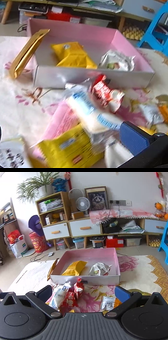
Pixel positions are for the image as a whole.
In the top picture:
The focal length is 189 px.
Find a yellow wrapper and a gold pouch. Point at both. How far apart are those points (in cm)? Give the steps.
Yellow wrapper: at (71, 149), depth ~ 20.4 cm
Gold pouch: at (29, 52), depth ~ 31.1 cm
Gap in the image plane ~ 14.0 cm
Depth gap = 31.1 - 20.4 = 10.7 cm
Total distance = sqrt(gap in the image plane**2 + depth gap**2) = sqrt(14.0**2 + 10.7**2) = 17.6 cm
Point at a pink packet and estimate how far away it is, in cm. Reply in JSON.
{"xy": [63, 121], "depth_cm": 25.1}
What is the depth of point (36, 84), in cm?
31.9
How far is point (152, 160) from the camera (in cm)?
7.0
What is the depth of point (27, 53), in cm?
31.2
